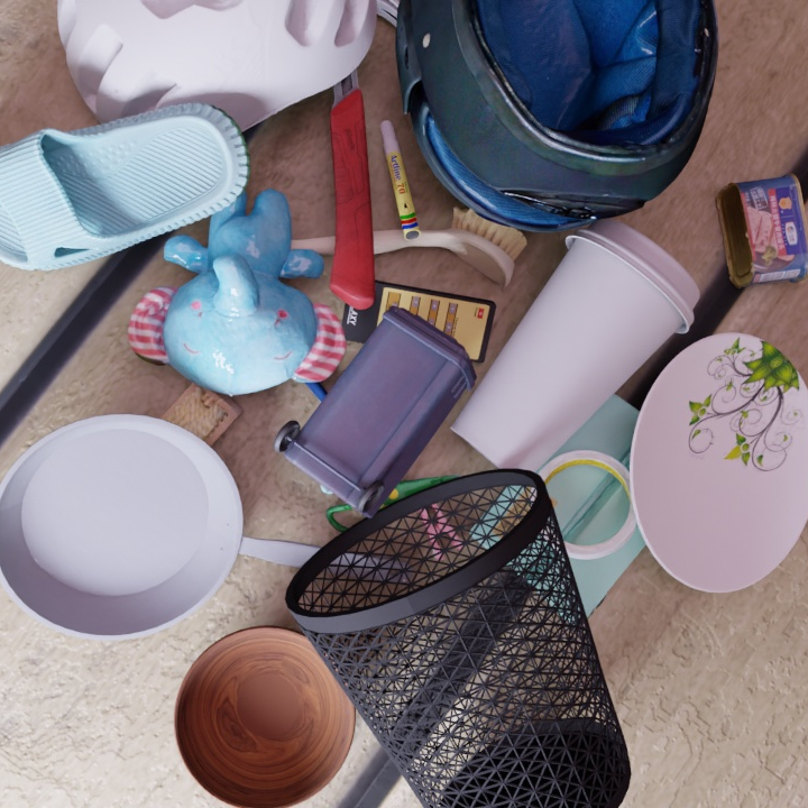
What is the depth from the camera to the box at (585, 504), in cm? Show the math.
Opposite edges: (588, 418), (597, 607)
Actual size across the view ≈ 16.9 cm
Apparent size = √((597 − 588)² + (607 − 418)²) = 189 px
Focal length ≈ 1030 px
Depth = focal length × actual size / apparent size = 1030 × 16.9 / 189 = 92.1 cm
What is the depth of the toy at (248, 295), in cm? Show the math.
Opposite edges: (127, 327), (342, 327)
Actual size across the view ≈ 18.0 cm
Apparent size = 342 − 127 = 215 px
Depth = focal length × actual size / apparent size = 1030 × 18.0 / 215 = 86.2 cm
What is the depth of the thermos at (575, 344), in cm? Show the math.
Opposite edges: (641, 233), (497, 467)
Actual size across the view ≈ 23.9 cm
Apparent size = √((641 − 497)² + (467 − 233)²) = 275 px
Depth = focal length × actual size / apparent size = 1030 × 23.9 / 275 = 89.5 cm
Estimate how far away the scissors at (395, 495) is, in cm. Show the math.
Opposite edges: (335, 531), (453, 475)
Actual size across the view ≈ 11.5 cm
Apparent size = √((453 − 335)² + (531 − 475)²) = 131 px
Depth = focal length × actual size / apparent size = 1030 × 11.5 / 131 = 90.4 cm
